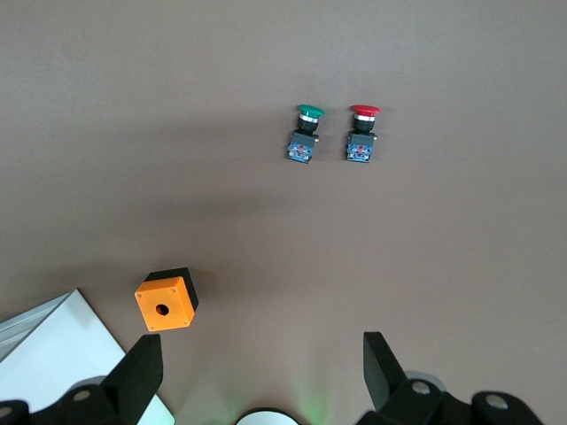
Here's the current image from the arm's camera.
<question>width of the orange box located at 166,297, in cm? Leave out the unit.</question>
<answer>9.4</answer>
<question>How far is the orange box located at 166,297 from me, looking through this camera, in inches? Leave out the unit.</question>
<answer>21.6</answer>
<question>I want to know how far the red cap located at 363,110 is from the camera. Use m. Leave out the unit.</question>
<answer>0.475</answer>
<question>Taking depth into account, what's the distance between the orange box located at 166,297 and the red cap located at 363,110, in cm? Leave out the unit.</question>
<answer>41.5</answer>
